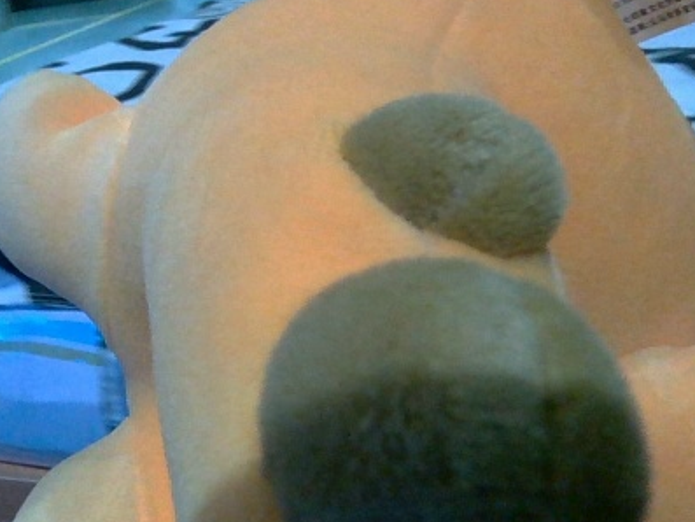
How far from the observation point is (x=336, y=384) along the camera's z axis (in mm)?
66

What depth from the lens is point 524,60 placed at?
0.402 ft

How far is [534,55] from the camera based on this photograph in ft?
0.407

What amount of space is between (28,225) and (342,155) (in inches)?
3.40

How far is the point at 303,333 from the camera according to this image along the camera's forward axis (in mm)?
70

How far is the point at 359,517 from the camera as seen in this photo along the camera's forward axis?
64mm

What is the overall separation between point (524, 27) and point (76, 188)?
3.42 inches

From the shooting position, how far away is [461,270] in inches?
2.76

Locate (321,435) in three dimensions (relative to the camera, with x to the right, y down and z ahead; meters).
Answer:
(-0.003, 0.016, 0.066)

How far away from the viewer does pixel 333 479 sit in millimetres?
65

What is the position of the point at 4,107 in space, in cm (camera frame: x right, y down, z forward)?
(-7.9, -3.5, 15.1)

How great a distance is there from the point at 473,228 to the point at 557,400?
19 millimetres

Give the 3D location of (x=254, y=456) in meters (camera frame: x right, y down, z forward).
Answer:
(-0.009, 0.020, 0.070)

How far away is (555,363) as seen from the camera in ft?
0.212

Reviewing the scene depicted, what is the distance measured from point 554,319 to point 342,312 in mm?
20

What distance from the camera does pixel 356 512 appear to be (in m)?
0.064
